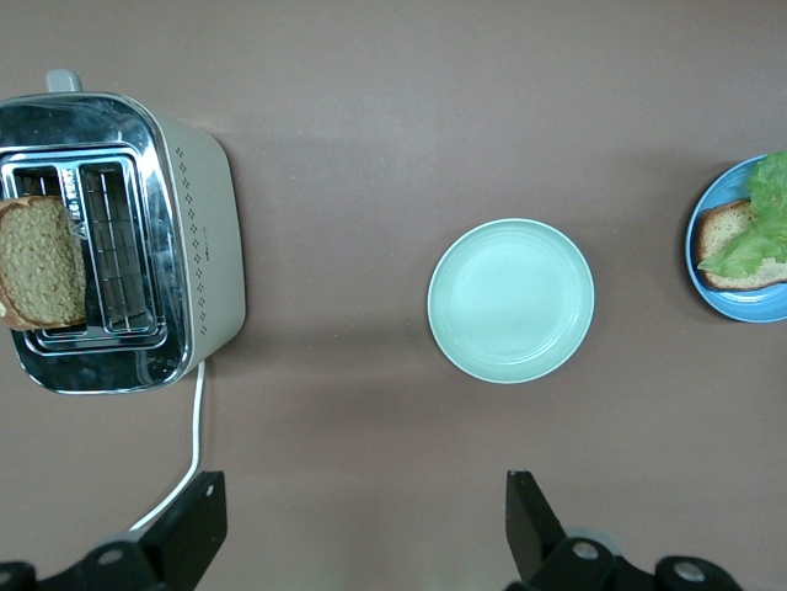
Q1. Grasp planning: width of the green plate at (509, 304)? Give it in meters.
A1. ~0.198 meters

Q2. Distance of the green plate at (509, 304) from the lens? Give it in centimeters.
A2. ~58.2 centimeters

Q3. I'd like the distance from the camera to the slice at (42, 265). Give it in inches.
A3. ~15.0 inches

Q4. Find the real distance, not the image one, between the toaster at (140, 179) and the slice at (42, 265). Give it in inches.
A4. ~4.1 inches

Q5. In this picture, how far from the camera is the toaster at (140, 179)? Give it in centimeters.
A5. ~38.0 centimeters

